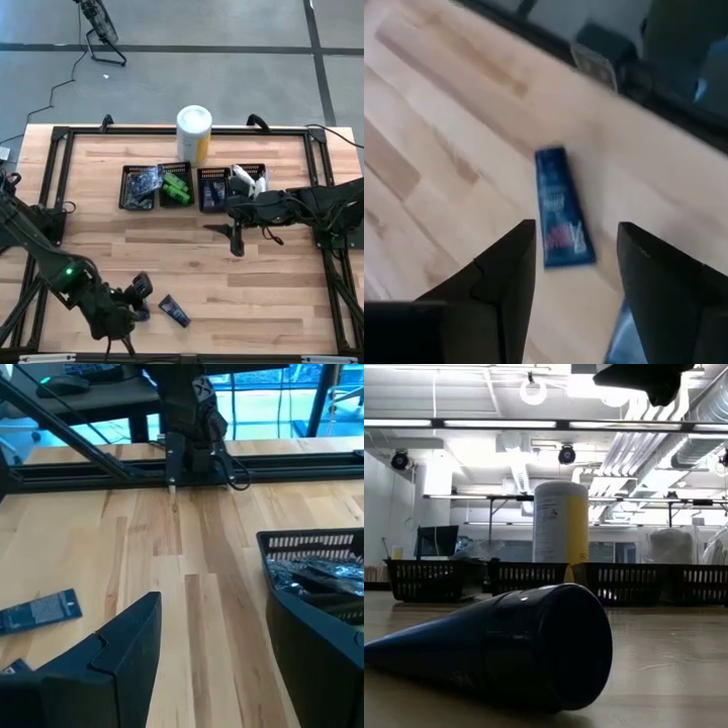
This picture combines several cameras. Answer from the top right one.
Looking down the gripper's axis, how far ahead of the tips is the dark blue tube at (560, 206)? A rough figure will do. -> Estimated 0.15 m.
Gripper pointing at the dark blue tube at (560, 206) with under 0.027 m of offset from its axis? (yes/no) -> no
